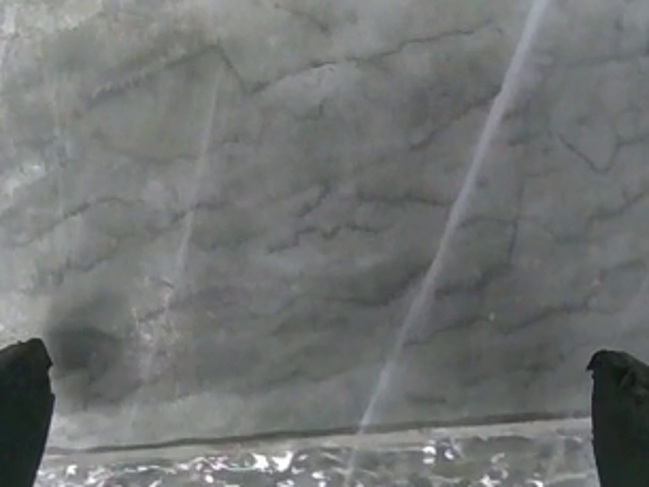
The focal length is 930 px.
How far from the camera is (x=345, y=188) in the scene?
148 millimetres

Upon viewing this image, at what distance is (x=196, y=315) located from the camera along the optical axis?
0.509ft

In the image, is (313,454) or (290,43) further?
(313,454)

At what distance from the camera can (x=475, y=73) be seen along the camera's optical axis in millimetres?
142

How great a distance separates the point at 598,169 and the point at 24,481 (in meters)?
0.102

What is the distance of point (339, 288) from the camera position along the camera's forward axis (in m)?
0.154

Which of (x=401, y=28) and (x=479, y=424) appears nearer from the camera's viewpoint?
(x=401, y=28)

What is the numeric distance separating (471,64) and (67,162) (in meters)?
0.065

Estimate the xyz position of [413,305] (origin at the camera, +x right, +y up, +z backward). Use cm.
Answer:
(1.5, -1.0, -15.5)

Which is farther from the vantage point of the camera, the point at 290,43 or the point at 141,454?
the point at 141,454

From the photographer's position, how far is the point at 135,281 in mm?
153

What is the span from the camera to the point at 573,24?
5.50 inches

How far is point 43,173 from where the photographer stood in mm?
147

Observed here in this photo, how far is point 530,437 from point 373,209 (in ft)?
0.168

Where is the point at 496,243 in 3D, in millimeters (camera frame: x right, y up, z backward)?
(28, 0, -151)

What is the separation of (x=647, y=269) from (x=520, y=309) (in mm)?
22

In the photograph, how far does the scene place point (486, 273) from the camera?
6.01 inches

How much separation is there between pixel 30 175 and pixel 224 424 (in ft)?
0.175

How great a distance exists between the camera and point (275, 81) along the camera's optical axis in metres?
0.143

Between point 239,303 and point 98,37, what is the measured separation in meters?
0.048

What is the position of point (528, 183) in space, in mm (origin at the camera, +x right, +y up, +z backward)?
(33, 10, -148)
